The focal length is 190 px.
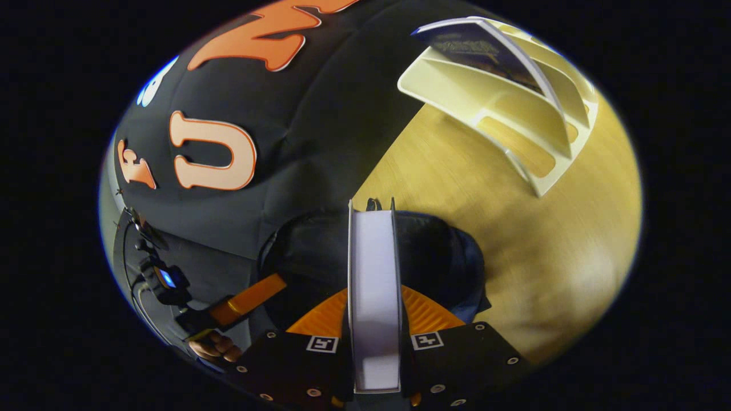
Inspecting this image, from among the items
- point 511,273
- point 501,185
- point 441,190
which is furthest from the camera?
point 441,190

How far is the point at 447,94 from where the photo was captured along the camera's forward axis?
245 mm

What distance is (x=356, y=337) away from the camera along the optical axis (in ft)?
0.306

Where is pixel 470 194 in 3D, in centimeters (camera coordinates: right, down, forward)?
(18.9, -3.3, 29.7)

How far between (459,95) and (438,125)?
0.474ft

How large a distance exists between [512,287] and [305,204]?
658 mm

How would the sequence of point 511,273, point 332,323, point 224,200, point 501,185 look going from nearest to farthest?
point 332,323 → point 511,273 → point 501,185 → point 224,200

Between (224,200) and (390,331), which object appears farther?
(224,200)

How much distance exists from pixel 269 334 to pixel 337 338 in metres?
0.035

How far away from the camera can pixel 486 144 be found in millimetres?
273

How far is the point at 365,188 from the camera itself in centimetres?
63.6

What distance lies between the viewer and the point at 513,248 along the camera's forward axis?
20.7 cm

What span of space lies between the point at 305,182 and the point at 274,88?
1.154ft

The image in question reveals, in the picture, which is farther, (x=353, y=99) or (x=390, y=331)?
(x=353, y=99)

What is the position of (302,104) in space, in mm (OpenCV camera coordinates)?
(-150, -278, 336)

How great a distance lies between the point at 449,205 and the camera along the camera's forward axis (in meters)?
0.336

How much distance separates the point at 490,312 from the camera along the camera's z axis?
0.655ft

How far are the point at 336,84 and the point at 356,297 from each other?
0.448 m

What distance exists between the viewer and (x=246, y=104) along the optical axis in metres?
0.276

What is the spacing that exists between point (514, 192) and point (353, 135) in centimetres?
41.6

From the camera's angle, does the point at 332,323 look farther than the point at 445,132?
No

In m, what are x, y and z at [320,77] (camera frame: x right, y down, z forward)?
(-0.105, -0.331, 0.288)

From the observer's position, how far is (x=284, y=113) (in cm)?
33.9
